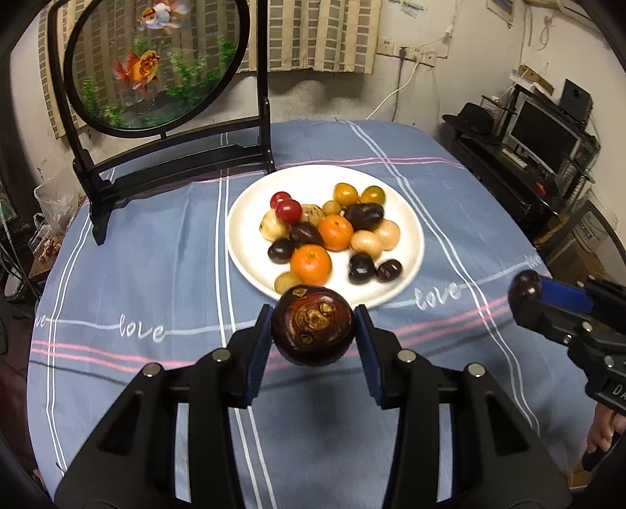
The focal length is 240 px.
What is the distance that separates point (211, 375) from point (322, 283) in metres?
0.197

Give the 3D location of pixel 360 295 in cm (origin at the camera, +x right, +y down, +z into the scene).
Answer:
(5.4, 5.3, 26.3)

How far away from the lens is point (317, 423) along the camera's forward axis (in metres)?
0.183

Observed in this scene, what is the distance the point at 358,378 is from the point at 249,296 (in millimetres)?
149

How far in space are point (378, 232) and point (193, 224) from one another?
0.863 feet

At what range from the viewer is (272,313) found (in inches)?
4.46

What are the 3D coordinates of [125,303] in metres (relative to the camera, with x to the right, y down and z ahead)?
(-0.241, 0.071, 0.234)

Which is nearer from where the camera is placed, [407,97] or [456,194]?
[456,194]

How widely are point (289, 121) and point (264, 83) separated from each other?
0.820ft

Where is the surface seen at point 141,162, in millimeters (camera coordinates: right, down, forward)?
(-402, -201, 433)

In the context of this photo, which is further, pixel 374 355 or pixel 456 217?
pixel 456 217

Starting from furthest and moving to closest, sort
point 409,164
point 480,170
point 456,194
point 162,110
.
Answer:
point 480,170, point 409,164, point 456,194, point 162,110

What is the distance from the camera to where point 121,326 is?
0.696 feet

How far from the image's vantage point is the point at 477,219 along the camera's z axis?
1.150ft

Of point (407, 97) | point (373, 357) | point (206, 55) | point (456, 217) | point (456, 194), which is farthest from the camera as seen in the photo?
point (407, 97)

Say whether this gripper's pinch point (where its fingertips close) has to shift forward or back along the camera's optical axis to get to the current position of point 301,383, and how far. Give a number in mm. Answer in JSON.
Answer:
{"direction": "forward", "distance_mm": 77}

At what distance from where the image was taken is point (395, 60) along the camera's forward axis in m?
0.801

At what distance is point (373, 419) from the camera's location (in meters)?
0.184

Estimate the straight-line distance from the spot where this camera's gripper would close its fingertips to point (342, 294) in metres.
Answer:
0.141

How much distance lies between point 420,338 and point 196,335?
0.809 ft

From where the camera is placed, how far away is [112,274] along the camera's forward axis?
259mm

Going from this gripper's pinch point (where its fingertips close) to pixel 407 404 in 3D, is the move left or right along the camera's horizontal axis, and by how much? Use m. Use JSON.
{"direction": "right", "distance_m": 0.028}

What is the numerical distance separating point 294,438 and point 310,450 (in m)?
0.020

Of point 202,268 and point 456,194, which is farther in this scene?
point 456,194

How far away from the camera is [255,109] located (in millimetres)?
893

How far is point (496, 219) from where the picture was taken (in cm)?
35.6

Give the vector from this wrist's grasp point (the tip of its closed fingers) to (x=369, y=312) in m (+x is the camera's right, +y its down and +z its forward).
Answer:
(0.063, 0.036, 0.124)
